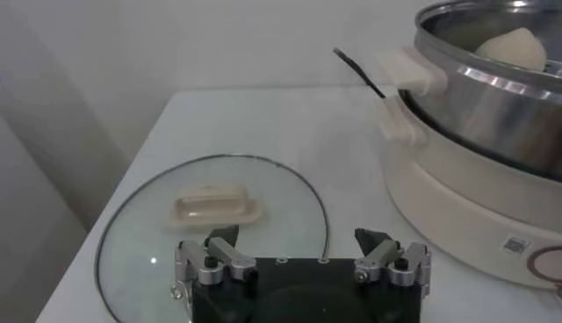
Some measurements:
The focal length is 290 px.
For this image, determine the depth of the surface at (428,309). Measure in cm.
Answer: 28.3 centimeters from the camera.
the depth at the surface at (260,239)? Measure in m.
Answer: Approximately 0.346 meters.
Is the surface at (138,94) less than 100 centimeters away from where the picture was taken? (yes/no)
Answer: Yes.
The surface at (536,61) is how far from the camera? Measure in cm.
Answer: About 32.6 centimeters from the camera.
